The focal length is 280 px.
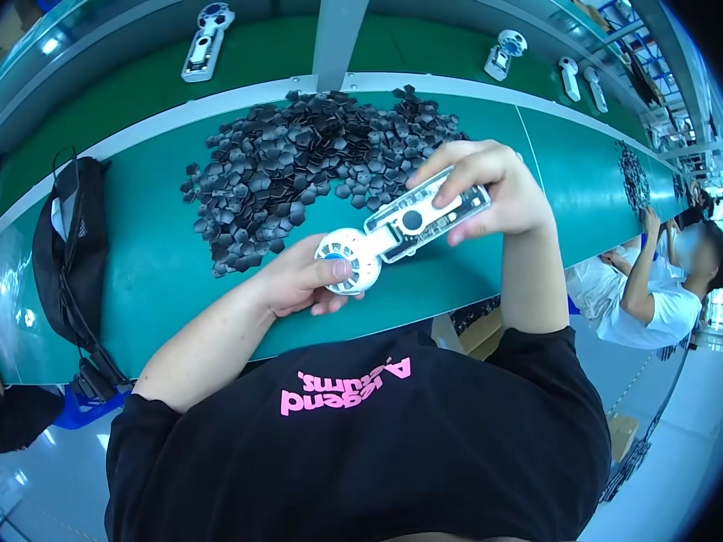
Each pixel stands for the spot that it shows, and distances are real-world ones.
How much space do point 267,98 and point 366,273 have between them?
295mm

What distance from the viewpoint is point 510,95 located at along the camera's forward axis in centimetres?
42.7

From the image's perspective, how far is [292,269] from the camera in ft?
0.83

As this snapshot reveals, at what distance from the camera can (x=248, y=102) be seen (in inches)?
12.49

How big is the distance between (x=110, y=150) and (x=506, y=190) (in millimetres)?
530

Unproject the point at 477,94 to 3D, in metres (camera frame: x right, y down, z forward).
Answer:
(0.222, -0.327, 0.405)

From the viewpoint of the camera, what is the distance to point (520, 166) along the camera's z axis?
190mm

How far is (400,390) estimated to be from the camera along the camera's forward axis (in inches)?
9.10

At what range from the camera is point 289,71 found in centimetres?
32.3

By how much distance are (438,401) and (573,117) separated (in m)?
0.74

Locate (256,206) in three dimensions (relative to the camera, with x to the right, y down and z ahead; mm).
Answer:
(-125, -78, 309)

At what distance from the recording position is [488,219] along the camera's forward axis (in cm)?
21.2

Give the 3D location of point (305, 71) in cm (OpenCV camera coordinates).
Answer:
(-7.5, -29.8, 32.6)

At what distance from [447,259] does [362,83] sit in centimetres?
30.0

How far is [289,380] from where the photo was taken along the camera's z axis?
25.1cm

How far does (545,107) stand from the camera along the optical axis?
1.449 ft

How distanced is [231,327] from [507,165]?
0.30 metres
